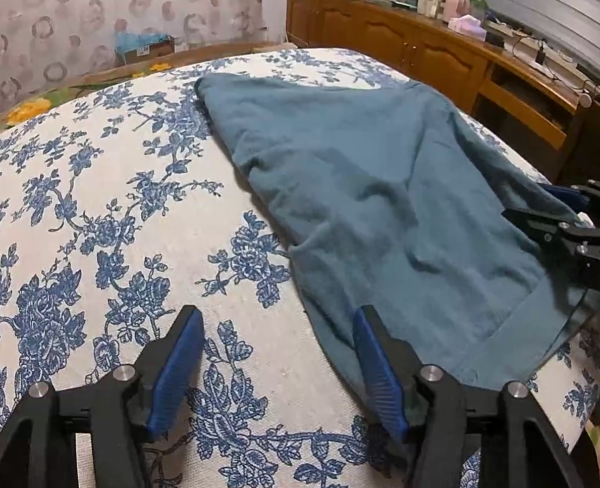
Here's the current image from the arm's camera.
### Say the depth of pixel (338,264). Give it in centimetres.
Looks like 13.4 cm.

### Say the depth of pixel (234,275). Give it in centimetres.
Looks like 13.8 cm.

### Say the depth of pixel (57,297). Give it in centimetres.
Looks like 11.6 cm.

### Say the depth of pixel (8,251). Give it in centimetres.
Looks like 12.6 cm.

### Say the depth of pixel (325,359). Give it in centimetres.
Looks like 11.7 cm.

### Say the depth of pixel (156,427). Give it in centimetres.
Looks like 6.1 cm.

